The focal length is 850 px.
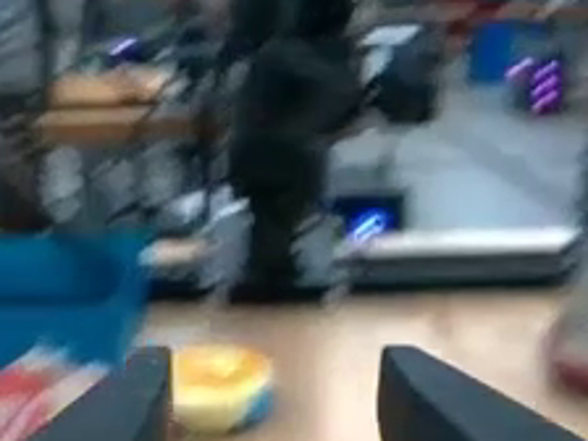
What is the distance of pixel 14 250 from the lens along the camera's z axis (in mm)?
737

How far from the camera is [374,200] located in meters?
2.710

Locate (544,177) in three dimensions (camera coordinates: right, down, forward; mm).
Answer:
(1327, -231, 4750)

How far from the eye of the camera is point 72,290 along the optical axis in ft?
2.439

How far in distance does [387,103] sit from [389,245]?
0.292 metres

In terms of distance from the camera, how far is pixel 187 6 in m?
2.101

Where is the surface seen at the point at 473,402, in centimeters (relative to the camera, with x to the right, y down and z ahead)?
(1.8, 1.8, 8.8)

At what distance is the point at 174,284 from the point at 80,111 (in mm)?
1365

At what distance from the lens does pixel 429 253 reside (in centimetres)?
84.6

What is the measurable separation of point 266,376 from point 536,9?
5574mm

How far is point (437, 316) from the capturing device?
2.375 feet

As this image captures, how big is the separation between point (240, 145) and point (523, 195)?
12.613 feet

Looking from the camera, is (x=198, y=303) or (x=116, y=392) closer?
(x=116, y=392)

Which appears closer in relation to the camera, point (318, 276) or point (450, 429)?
point (450, 429)

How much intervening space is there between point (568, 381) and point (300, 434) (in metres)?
0.186

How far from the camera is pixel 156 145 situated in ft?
6.495

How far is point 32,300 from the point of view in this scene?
2.433 ft

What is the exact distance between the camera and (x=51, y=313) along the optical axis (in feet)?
1.876

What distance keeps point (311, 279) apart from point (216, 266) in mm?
91

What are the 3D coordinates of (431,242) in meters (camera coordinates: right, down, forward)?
(0.137, 0.023, 0.887)
